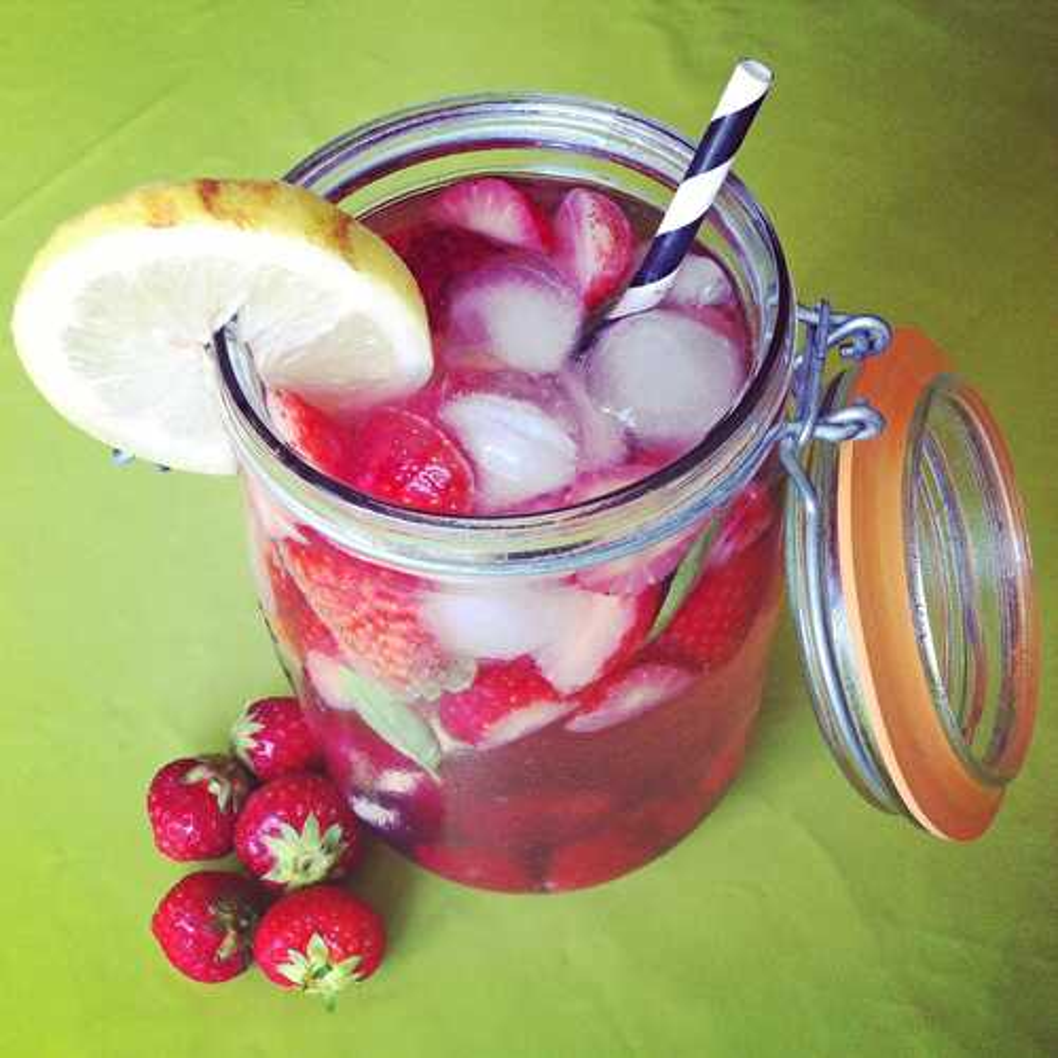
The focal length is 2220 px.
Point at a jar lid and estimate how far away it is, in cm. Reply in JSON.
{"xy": [919, 593], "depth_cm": 39.9}
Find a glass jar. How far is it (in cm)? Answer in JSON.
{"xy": [553, 585], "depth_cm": 38.1}
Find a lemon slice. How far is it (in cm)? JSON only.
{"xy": [191, 286], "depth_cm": 36.9}
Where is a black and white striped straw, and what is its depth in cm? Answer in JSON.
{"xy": [697, 189], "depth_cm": 38.2}
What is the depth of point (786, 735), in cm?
49.1
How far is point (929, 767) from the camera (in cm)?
40.5
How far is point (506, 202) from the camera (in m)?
0.430
